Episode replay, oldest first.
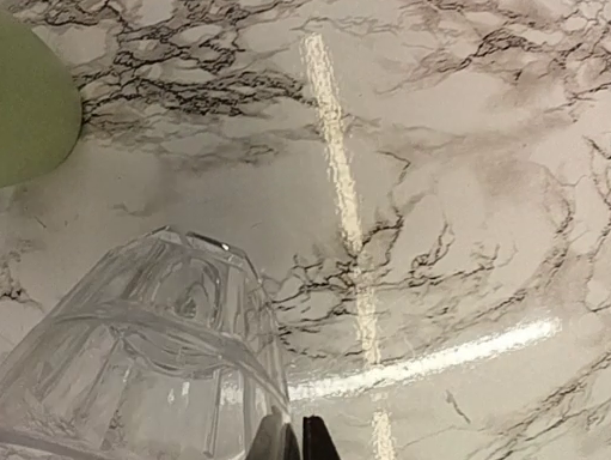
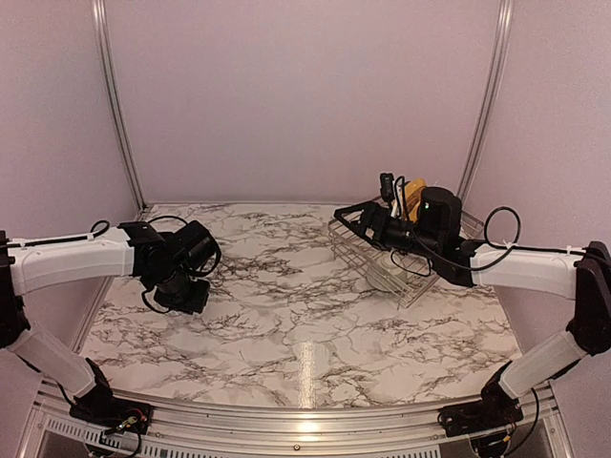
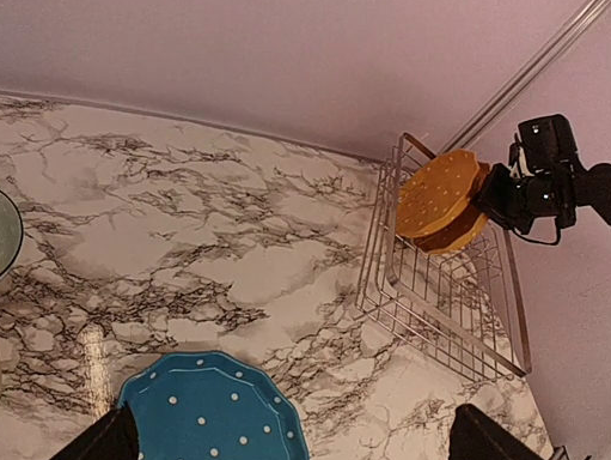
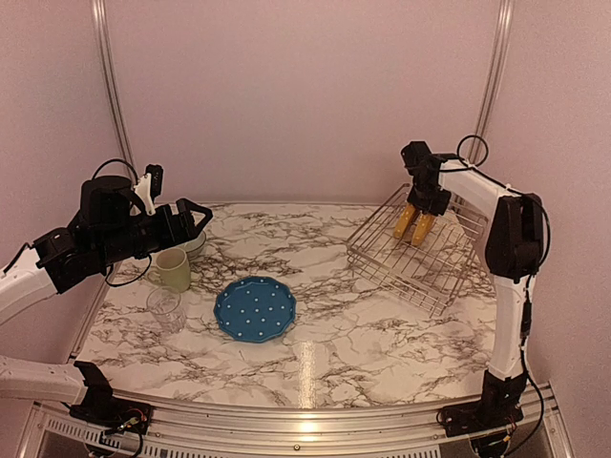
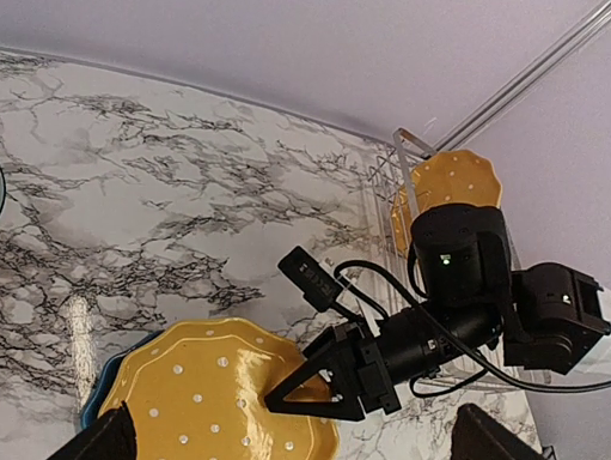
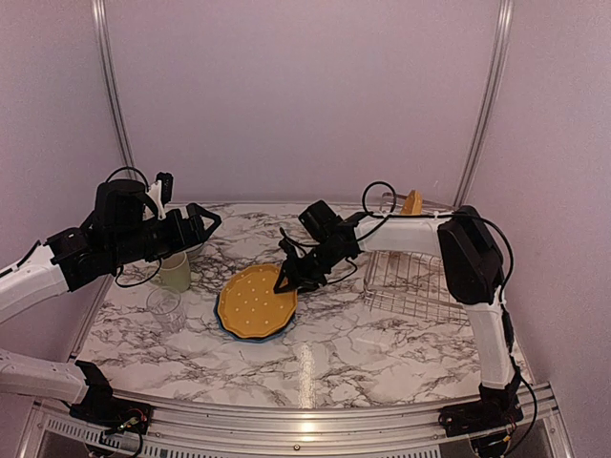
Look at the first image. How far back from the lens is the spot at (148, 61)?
18.2 cm
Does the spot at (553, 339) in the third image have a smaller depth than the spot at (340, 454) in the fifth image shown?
No
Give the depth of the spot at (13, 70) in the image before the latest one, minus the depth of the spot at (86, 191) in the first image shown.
19.0 cm
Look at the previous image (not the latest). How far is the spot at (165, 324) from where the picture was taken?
35.8 cm
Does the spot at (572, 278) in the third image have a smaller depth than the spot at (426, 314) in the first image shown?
No
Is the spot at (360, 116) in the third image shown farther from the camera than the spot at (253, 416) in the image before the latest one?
Yes
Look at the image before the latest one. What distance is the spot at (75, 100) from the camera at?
41.6 cm
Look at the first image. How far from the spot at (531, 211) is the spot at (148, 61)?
21.2 cm
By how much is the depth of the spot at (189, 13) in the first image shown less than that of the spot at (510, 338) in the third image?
57.9 cm
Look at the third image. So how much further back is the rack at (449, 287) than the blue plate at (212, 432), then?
39.4 cm
